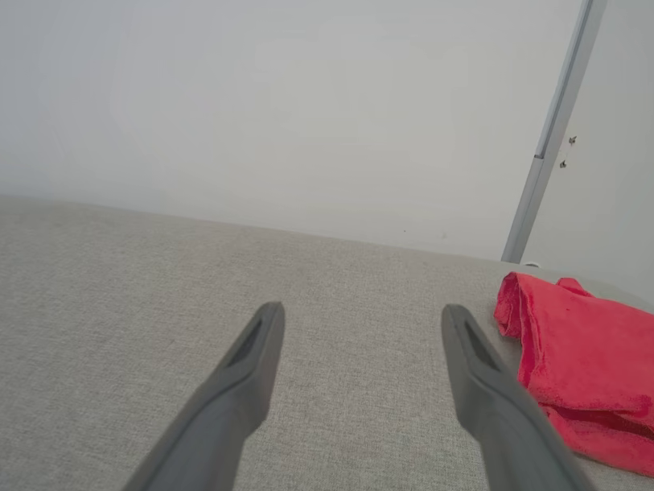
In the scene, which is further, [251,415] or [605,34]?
[605,34]

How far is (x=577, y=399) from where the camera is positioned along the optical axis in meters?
0.225

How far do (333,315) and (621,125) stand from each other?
2.006 feet

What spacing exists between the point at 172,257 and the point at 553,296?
1.102ft

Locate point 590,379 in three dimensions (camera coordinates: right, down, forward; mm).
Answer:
(164, 84, 234)

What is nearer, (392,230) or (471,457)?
(471,457)

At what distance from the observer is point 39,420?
0.234 m

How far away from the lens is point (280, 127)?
597 mm

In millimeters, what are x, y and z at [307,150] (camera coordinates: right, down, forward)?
(-29, -144, 607)

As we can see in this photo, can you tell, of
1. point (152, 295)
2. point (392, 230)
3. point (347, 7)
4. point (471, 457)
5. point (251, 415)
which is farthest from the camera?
point (392, 230)

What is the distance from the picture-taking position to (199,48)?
0.564 meters

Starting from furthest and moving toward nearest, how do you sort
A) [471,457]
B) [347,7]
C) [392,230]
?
[392,230] > [347,7] > [471,457]

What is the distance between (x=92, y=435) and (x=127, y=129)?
1.700 feet

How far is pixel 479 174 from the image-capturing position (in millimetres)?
596

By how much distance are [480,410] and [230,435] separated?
0.158 ft

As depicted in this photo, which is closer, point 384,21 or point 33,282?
point 33,282

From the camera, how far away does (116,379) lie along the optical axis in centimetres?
25.9

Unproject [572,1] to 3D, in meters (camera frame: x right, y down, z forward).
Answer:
(0.326, -0.327, 0.494)

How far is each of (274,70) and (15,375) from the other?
1.533 ft

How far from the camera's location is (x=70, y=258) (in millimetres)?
376

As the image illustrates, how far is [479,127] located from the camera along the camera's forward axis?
0.570 meters

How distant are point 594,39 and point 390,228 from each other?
1.344 feet

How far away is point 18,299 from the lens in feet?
1.060
